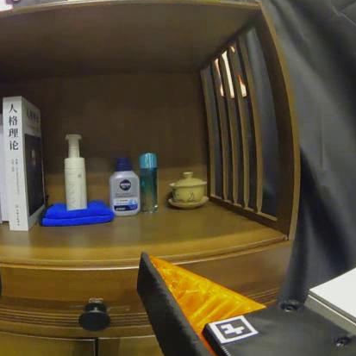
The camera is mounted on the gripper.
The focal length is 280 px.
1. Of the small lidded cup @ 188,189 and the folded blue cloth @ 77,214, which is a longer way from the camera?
small lidded cup
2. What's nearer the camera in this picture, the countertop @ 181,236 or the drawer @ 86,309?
drawer
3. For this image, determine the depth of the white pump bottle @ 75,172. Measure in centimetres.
53.5
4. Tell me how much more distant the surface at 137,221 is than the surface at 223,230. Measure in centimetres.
7.2
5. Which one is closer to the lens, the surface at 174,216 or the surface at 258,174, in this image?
surface at 258,174
